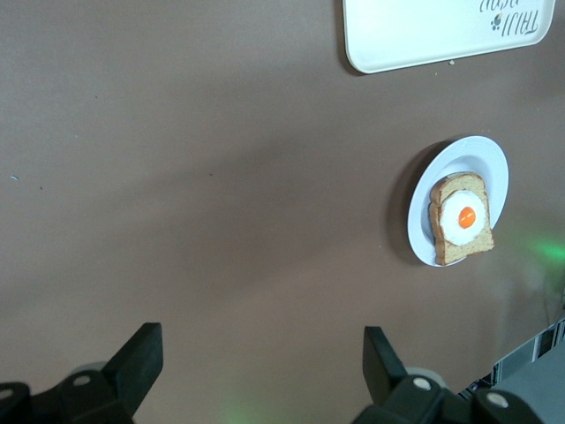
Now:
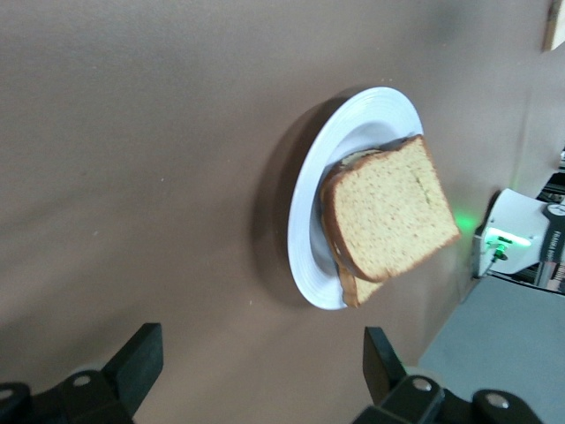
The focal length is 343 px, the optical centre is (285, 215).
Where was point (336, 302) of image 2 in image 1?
[431, 261]
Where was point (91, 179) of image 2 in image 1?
[333, 164]
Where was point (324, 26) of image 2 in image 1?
[448, 102]
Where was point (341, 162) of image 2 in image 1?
[446, 176]
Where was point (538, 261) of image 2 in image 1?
out of view
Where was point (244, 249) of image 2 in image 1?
[383, 214]
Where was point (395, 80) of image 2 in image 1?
[492, 131]
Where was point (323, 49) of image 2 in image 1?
[445, 113]
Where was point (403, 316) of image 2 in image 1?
[484, 308]
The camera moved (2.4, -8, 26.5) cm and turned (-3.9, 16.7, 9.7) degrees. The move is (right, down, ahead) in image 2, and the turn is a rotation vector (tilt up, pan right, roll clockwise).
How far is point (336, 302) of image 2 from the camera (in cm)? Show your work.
Match in image 1: (431, 261)
Lens distortion: small
Corrected for the turn = (431, 261) rotated by (3.9, -16.7, -9.7) degrees = (326, 220)
Parallax in y = 220 - 302 = -82 px
Pixels from centre = 220 - 215 = 5 px
Depth = (focal length * move down - pixels from centre * move ahead) / parallax = (343 * (-8) - 5 * 26.5) / (-82) = (-2744 - 132.5) / (-82) = -2876.5 / (-82) = 35.1 cm
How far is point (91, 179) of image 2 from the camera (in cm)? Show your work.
Match in image 1: (333, 164)
Lens distortion: small
Corrected for the turn = (333, 164) rotated by (3.9, -16.7, -9.7) degrees = (221, 140)
Parallax in x = 221 - 91 = 130 px
Pixels from centre = 221 - 285 = -64 px
Depth = (focal length * move right - pixels from centre * move ahead) / parallax = (343 * 2.4 - (-64) * 26.5) / 130 = (823.2 - (-1696)) / 130 = 2519.2 / 130 = 19.4 cm
